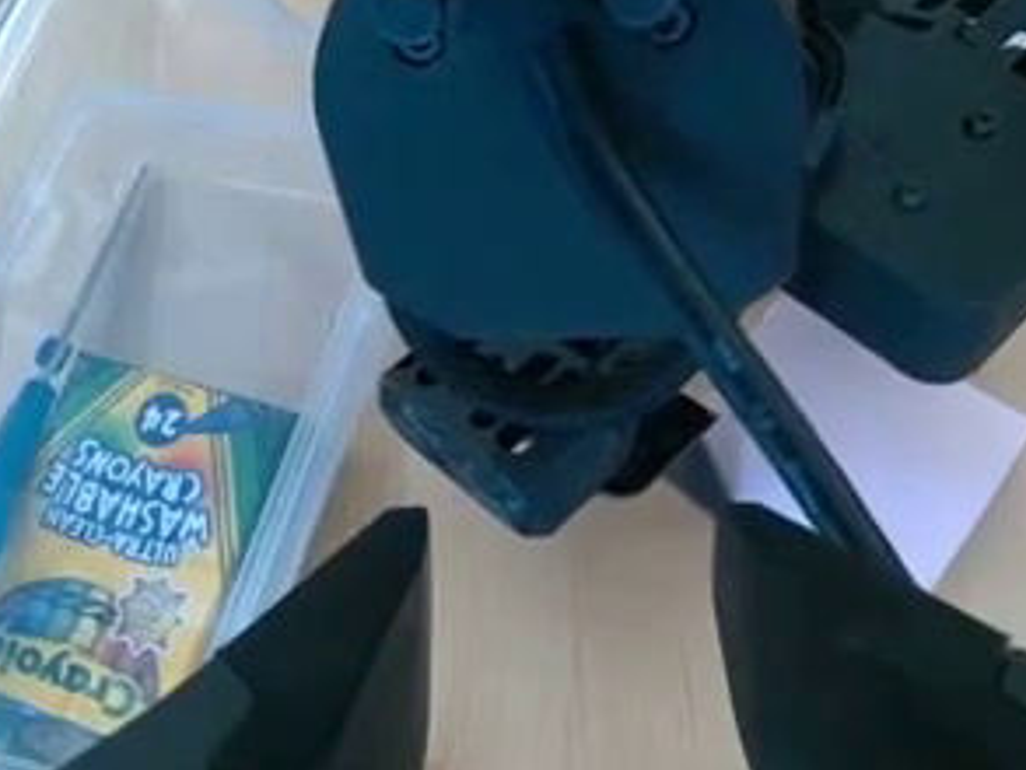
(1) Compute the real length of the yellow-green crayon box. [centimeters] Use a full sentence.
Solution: End to end, the yellow-green crayon box spans about 10.9 centimeters.
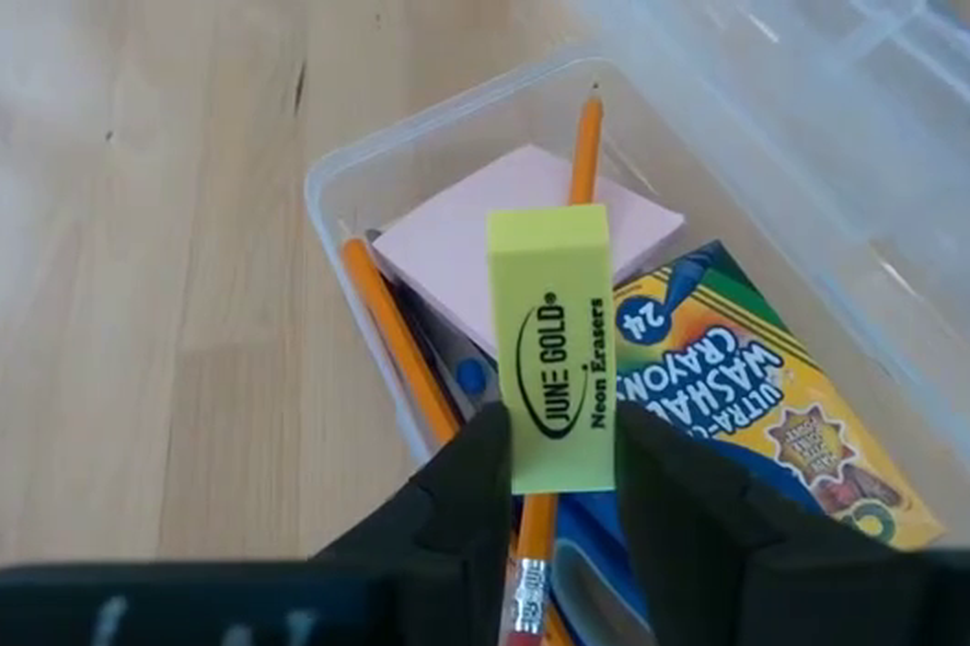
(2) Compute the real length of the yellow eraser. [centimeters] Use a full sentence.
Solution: End to end, the yellow eraser spans about 5.1 centimeters.
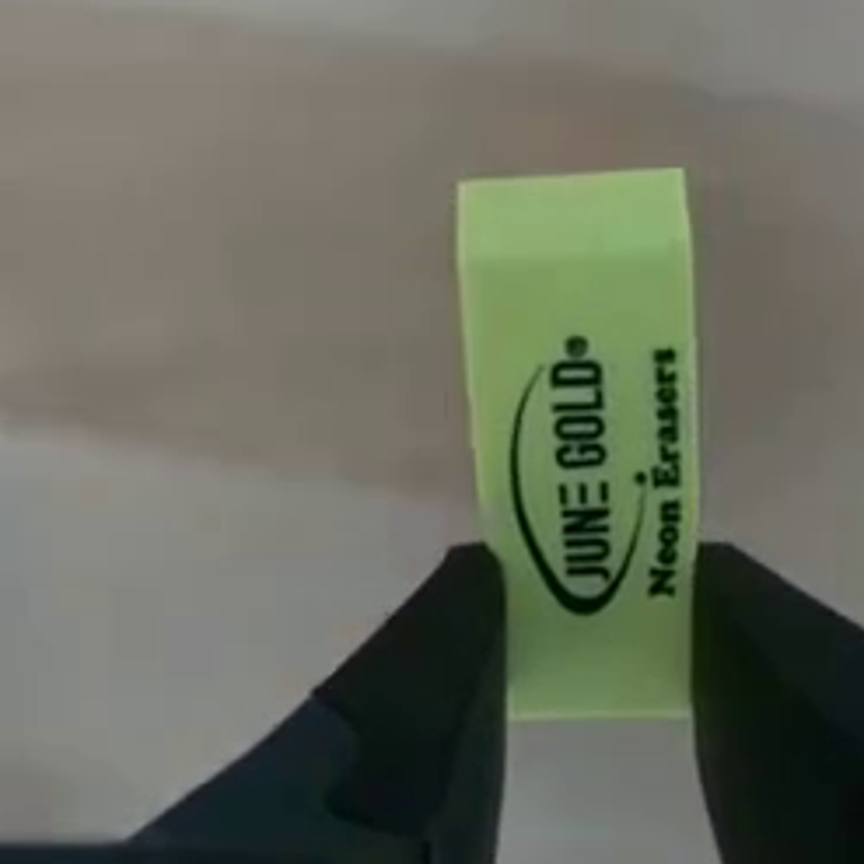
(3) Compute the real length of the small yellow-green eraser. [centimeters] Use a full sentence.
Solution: End to end, the small yellow-green eraser spans about 5.1 centimeters.
